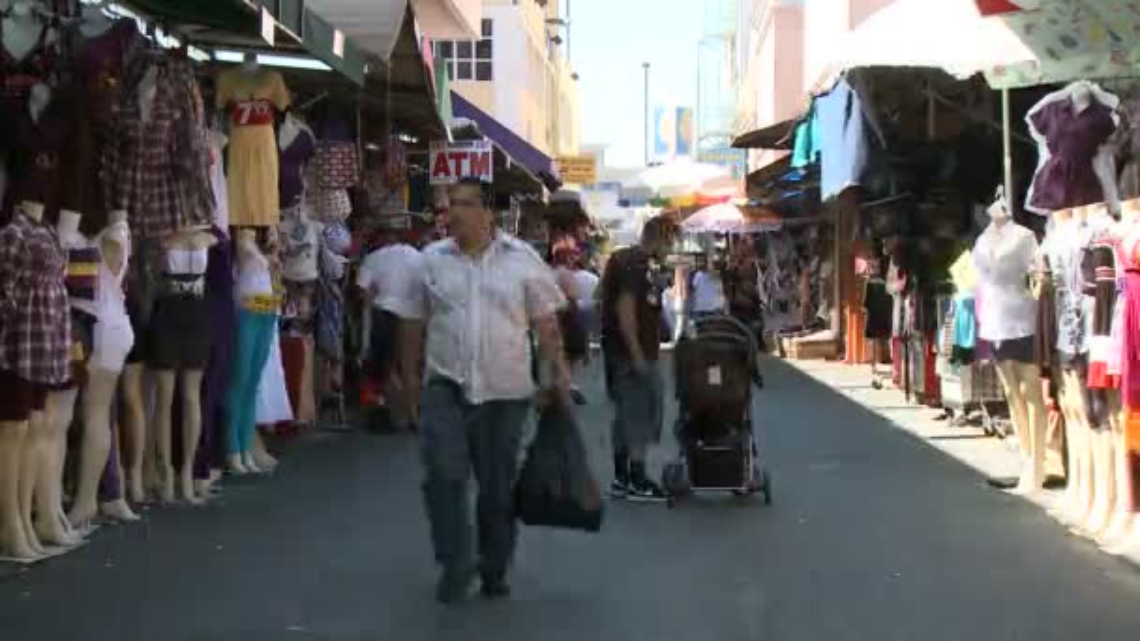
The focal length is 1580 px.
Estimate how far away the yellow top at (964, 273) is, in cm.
1205.5
